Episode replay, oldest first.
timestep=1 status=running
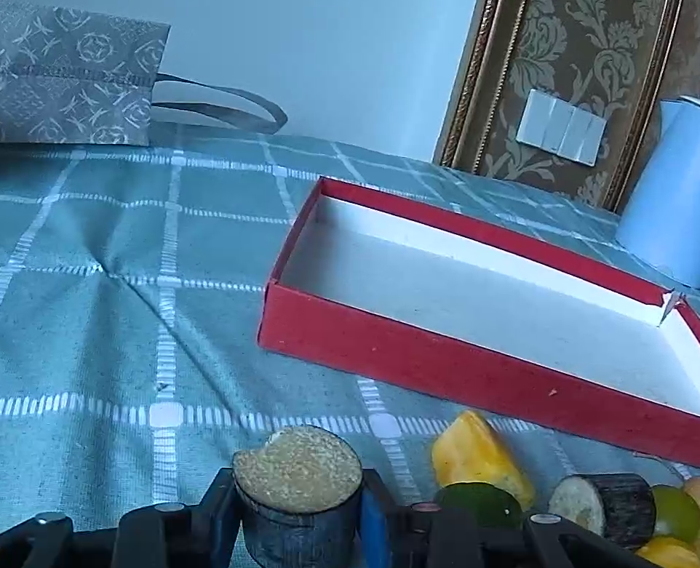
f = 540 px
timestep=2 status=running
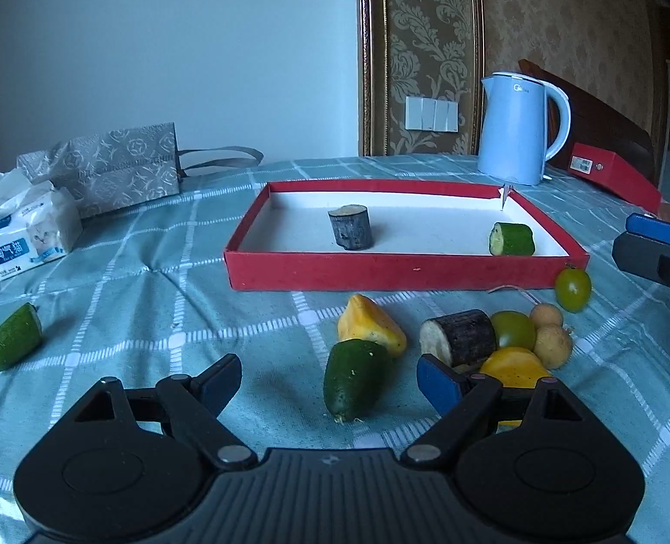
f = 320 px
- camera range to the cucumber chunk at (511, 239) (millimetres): 272
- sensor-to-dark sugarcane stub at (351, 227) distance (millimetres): 282
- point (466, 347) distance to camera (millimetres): 155
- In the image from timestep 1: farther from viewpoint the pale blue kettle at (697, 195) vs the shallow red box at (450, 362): pale blue kettle
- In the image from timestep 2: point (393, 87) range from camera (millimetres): 704
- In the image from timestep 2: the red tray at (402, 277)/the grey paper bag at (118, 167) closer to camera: red tray
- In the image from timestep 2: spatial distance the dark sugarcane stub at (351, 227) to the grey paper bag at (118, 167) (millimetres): 390
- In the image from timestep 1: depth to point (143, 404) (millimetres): 196
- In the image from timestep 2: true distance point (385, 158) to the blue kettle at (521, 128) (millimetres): 308
